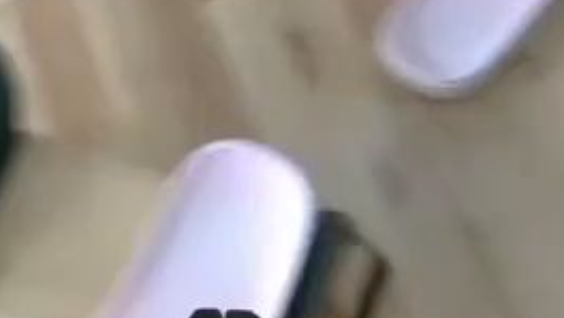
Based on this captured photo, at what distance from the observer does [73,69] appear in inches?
23.29

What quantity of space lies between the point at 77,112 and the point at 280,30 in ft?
0.598

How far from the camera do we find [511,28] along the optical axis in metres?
0.480

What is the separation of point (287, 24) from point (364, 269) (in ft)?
0.649

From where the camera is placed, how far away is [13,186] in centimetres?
39.6

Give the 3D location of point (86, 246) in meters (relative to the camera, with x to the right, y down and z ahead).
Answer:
(-0.109, 0.048, 0.373)

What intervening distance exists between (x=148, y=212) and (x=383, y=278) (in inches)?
7.20

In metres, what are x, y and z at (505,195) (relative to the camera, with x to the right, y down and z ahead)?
(0.141, 0.025, 0.473)

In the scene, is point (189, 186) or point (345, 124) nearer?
point (189, 186)

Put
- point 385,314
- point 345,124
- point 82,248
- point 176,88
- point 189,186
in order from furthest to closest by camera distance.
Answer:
point 176,88 > point 345,124 > point 385,314 > point 82,248 > point 189,186

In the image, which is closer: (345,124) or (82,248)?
(82,248)

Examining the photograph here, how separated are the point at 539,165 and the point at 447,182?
56 millimetres

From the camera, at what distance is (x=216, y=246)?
0.322m

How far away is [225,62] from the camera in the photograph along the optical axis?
553 mm

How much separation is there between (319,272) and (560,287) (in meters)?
0.209

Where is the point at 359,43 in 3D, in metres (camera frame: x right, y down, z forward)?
(0.054, -0.083, 0.529)

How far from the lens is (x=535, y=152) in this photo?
1.560 ft

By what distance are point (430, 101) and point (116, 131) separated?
24.4 cm

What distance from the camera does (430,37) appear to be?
49.0 cm

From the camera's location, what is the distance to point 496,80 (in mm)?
496

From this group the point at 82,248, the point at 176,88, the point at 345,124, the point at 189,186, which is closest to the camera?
the point at 189,186

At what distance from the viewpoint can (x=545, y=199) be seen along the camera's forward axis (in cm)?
46.6
